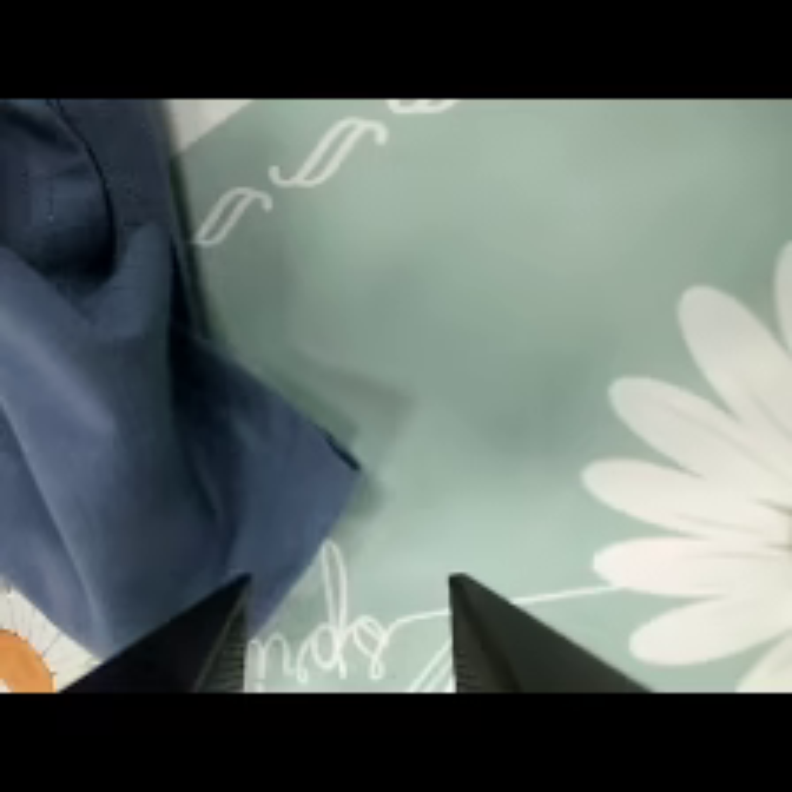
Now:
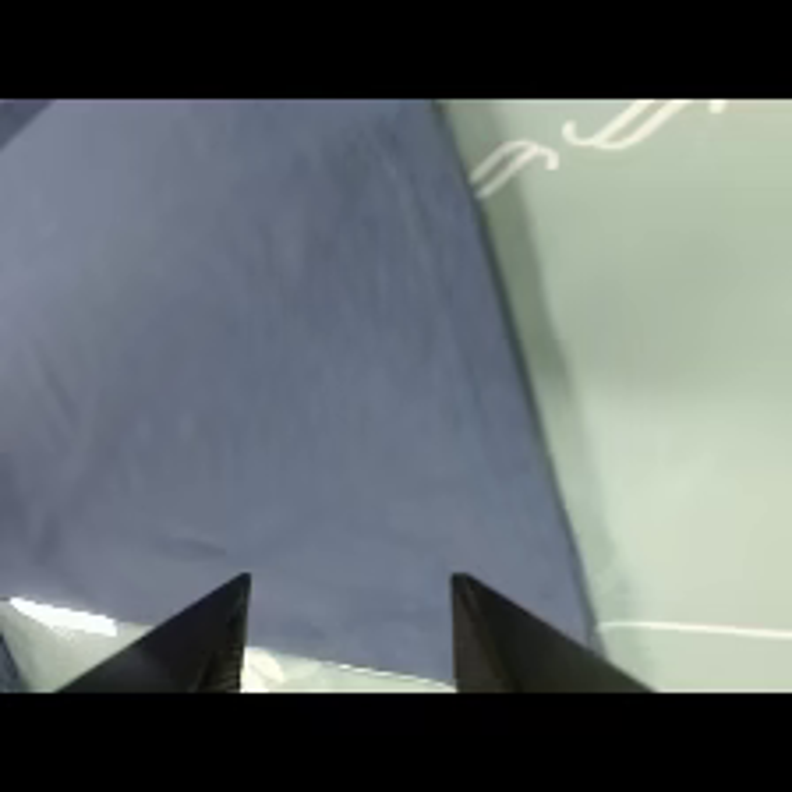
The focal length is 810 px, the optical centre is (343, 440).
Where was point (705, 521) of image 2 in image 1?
[466, 502]
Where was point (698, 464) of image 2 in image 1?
[449, 451]
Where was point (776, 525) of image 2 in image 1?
[520, 493]
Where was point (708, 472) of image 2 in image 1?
[459, 455]
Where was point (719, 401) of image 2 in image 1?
[452, 389]
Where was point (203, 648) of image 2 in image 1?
on the gripper
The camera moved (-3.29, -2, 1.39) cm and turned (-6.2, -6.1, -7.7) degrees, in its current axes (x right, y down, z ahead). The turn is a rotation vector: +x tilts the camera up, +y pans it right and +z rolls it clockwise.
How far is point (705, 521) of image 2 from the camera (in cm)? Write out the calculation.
Match in image 1: (466, 502)
Lens distortion: small
Without the rotation = (466, 502) rotated by (6.2, 6.1, 7.7) degrees = (551, 437)
Parallax in x = 551 − 705 = -154 px
Pixels from centre = 551 − 343 = 208 px
Depth = (focal length × move right − pixels from centre × move ahead) ÷ parallax = (810 × (-3.29) − 208 × 1.39) ÷ (-154) = (-2664.9 − 289.12) ÷ (-154) = -2954.02 ÷ (-154) = 19.2 cm
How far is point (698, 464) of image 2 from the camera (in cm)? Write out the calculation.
Match in image 1: (449, 451)
Lens distortion: small
Without the rotation = (449, 451) rotated by (6.2, 6.1, 7.7) degrees = (542, 383)
Parallax in x = 542 − 698 = -156 px
Pixels from centre = 542 − 343 = 199 px
Depth = (focal length × move right − pixels from centre × move ahead) ÷ parallax = (810 × (-3.29) − 199 × 1.39) ÷ (-156) = (-2664.9 − 276.61) ÷ (-156) = -2941.51 ÷ (-156) = 18.9 cm
